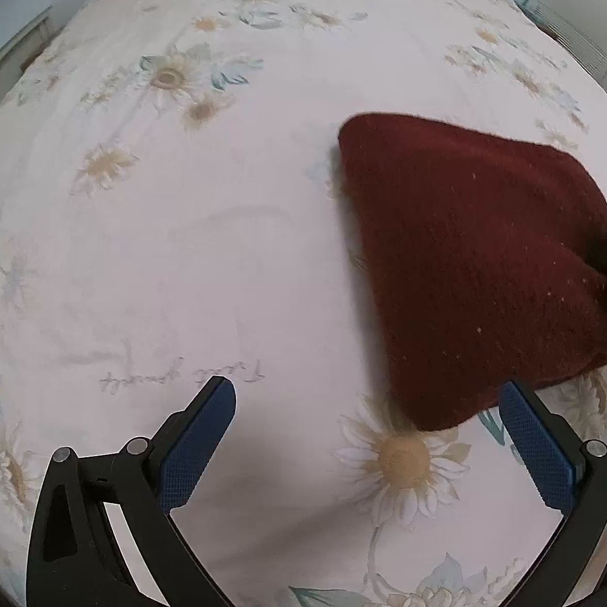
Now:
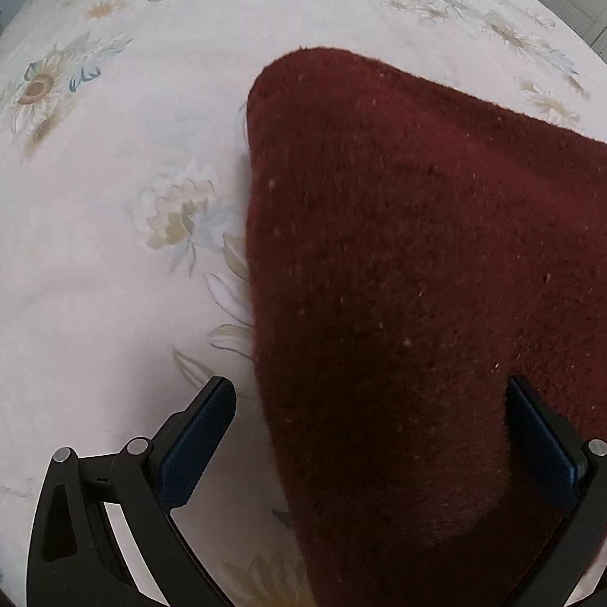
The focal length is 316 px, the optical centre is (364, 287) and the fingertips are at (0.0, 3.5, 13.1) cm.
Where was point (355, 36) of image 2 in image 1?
[427, 89]
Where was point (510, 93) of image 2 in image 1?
[528, 130]
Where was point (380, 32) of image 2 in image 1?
[442, 86]
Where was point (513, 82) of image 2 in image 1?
[530, 122]
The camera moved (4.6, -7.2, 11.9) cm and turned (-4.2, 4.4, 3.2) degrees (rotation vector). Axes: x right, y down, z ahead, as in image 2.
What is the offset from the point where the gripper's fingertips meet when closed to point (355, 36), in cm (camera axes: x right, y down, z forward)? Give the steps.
Match in image 1: (427, 89)
Lens distortion: too large to triangulate
Depth by eye ≈ 18.5 cm
Right of the camera ≈ -0.7 cm
Down from the camera ≈ -19.3 cm
From the fingertips = (right, down, depth) - fingertips = (-0.7, -19.3, 18.5) - (0.0, 3.5, 13.1) = (-0.7, -22.8, 5.4) cm
Is that point where the fingertips would close? no
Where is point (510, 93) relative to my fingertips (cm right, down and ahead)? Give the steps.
Match in image 1: (528, 130)
Lens distortion: too large to triangulate
Depth by eye ≈ 20.4 cm
Right of the camera ≈ 12.1 cm
Down from the camera ≈ -16.1 cm
From the fingertips = (right, down, depth) - fingertips = (12.1, -16.1, 20.4) - (0.0, 3.5, 13.1) = (12.1, -19.6, 7.3) cm
Is that point where the fingertips would close? no
